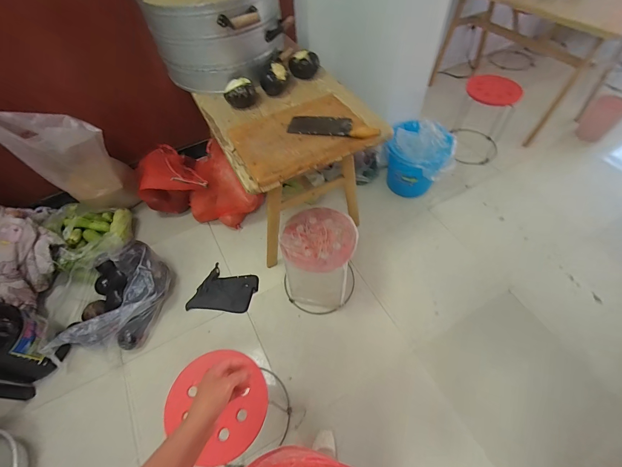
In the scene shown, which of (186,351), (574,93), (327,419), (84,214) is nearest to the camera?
(327,419)

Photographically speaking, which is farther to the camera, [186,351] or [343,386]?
[186,351]

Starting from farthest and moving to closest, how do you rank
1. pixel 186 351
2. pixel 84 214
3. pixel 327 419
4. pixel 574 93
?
pixel 574 93, pixel 84 214, pixel 186 351, pixel 327 419

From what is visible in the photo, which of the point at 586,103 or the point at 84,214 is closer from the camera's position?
the point at 84,214

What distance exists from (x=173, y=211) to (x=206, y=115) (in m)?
0.743

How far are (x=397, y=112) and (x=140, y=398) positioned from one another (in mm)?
1922

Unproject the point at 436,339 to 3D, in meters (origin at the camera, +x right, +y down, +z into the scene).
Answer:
(0.562, 0.474, 1.341)

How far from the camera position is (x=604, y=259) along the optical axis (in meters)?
1.516

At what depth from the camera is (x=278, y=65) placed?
1.235 m

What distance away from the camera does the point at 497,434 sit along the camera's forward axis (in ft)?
3.795

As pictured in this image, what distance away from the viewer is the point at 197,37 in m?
1.203

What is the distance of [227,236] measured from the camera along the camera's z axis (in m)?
1.692

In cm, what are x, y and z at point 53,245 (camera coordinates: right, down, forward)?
(-123.9, 5.8, 143.9)

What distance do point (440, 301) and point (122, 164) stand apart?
5.974ft

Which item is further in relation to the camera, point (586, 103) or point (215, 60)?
point (586, 103)

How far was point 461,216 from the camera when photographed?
1.751 m

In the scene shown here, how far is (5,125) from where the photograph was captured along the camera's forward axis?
1.269 m

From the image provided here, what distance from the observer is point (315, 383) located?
128.0 centimetres

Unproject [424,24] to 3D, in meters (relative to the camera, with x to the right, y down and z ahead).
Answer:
(0.552, -1.017, 1.458)

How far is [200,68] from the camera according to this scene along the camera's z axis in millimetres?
1282

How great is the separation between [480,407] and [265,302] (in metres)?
1.021

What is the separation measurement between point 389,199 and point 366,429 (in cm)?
118.9

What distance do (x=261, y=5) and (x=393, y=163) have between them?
1.001 m
